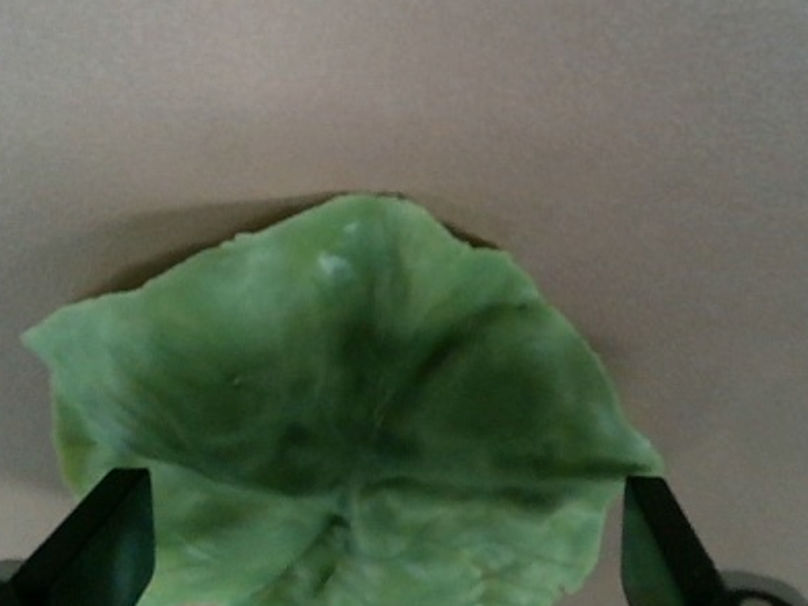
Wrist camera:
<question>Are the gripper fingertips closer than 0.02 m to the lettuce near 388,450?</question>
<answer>No</answer>
